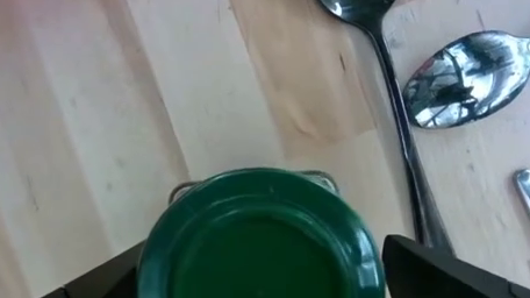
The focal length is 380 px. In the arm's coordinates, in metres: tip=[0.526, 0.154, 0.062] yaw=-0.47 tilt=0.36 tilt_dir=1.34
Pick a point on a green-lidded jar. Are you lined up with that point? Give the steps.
Green-lidded jar: pixel (263, 282)
Going straight down, the gripper lands at: (283, 257)
Error right in the image ≈ -0.004 m
Error up in the image ≈ 0.002 m
Image right, in the arm's axes = (cos(yaw), sin(yaw)) = (cos(-0.47), sin(-0.47)) = (0.892, -0.453)
Image up, in the arm's axes = (-sin(yaw), cos(yaw)) = (0.453, 0.892)
Move = error right × image right + error up × image up = -0.004 × (0.892, -0.453) + 0.002 × (0.453, 0.892) = (-0.003, 0.004) m
New position = tip + move = (0.526, 0.154) + (-0.003, 0.004) = (0.523, 0.158) m
Distance to move = √((-0.003)² + 0.004²) = 0.005 m
Lined up (within 0.02 m)? 0.005 < 0.02, so yes
